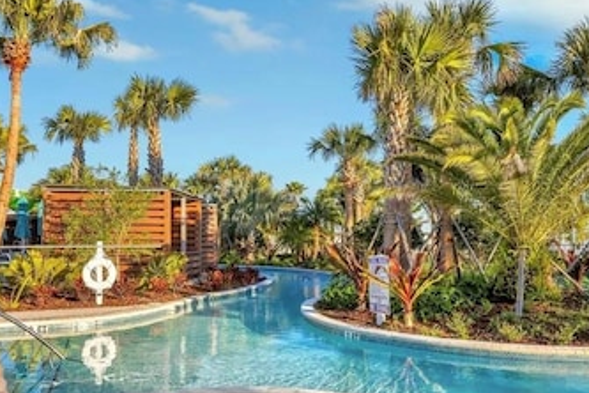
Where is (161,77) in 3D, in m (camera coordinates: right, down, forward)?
(-5.02, -4.51, 24.66)

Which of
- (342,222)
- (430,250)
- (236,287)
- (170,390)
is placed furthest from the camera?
(342,222)

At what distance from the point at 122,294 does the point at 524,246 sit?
887 centimetres

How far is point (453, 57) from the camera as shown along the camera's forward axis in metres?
13.5

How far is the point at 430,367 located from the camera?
8162 millimetres

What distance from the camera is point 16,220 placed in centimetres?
3198

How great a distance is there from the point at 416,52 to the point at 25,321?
30.7 feet

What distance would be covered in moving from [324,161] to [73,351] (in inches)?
791

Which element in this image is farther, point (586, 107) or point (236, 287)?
point (236, 287)

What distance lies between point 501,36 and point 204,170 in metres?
23.0

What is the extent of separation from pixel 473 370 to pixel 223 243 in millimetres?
23536

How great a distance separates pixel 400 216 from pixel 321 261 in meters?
14.8

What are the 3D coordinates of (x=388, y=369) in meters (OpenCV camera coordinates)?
(1.26, 2.31, 8.06)

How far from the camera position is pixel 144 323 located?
483 inches

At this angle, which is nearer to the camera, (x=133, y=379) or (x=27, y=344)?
(x=133, y=379)

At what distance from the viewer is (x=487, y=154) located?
11.0 meters

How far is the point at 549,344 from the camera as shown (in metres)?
8.66

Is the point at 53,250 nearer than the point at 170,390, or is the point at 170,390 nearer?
the point at 170,390

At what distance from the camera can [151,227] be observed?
17.2 metres

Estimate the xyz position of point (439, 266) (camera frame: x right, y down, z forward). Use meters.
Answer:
(3.70, 1.78, 15.46)

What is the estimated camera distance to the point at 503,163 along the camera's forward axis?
10710mm

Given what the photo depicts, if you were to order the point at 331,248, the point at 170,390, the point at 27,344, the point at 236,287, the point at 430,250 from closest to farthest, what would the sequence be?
the point at 170,390 < the point at 27,344 < the point at 331,248 < the point at 430,250 < the point at 236,287

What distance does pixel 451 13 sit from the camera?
48.8 ft
